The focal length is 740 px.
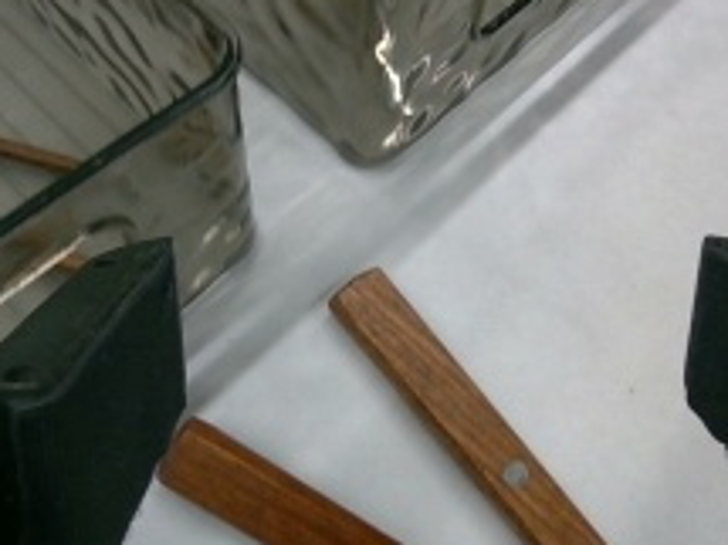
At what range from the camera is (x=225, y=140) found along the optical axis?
145 millimetres

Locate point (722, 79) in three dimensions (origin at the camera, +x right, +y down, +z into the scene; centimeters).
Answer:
(11.7, -6.3, 23.3)

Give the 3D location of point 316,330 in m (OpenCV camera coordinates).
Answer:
(-0.012, 0.015, 0.192)

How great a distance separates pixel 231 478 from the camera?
166mm

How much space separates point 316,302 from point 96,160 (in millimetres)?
85

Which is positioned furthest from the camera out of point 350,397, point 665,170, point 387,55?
point 665,170

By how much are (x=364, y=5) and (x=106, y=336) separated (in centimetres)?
10.0

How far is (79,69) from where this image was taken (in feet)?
0.714

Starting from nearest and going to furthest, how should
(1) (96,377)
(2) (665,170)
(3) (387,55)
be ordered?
(1) (96,377)
(3) (387,55)
(2) (665,170)

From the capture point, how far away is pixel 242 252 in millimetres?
194

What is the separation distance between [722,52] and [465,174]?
10.3 cm

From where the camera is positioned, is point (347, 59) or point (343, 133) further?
point (343, 133)

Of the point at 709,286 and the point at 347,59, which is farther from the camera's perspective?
the point at 347,59

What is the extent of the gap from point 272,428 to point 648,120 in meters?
0.146

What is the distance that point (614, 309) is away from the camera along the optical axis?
199mm

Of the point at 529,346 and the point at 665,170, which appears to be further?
the point at 665,170

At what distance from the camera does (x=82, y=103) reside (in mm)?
212

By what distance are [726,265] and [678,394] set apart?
0.114 m

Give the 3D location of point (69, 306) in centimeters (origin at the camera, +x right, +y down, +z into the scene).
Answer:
(-3.2, 0.4, 8.1)

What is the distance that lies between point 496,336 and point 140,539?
99 millimetres

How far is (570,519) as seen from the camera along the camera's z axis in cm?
16.5

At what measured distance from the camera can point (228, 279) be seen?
196mm

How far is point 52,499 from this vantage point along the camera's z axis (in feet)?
0.222
